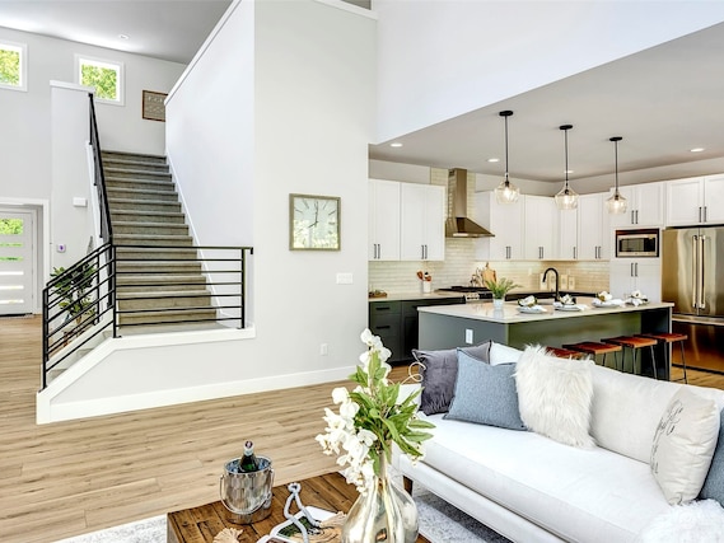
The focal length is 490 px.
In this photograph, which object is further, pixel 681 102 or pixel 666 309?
pixel 666 309

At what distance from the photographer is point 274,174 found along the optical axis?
16.3 ft

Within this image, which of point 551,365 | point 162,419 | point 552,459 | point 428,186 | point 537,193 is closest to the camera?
point 552,459

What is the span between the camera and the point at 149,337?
14.3 feet

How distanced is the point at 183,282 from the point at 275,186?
1982mm

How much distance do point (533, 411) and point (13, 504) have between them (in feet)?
9.41

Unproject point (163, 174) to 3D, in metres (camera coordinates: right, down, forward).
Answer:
(-3.25, -1.58, 7.96)

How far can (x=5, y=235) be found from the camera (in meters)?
10.3

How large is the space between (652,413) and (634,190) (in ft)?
18.2

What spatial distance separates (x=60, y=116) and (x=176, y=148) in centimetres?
161

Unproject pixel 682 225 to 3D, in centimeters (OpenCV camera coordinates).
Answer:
(415, -59, 625)

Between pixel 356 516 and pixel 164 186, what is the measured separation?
7.36 metres

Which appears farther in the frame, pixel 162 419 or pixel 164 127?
pixel 164 127

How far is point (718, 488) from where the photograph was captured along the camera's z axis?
66.1 inches

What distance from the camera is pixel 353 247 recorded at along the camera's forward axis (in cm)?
550

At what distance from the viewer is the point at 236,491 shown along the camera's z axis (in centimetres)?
173

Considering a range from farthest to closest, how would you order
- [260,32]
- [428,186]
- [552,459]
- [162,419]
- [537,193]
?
[537,193], [428,186], [260,32], [162,419], [552,459]

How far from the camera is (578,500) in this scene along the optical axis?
1808mm

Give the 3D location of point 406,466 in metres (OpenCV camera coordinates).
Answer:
(0.24, 1.03, 2.56)

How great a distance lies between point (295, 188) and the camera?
5098 mm

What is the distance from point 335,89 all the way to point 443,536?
451cm

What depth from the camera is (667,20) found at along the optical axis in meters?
3.01
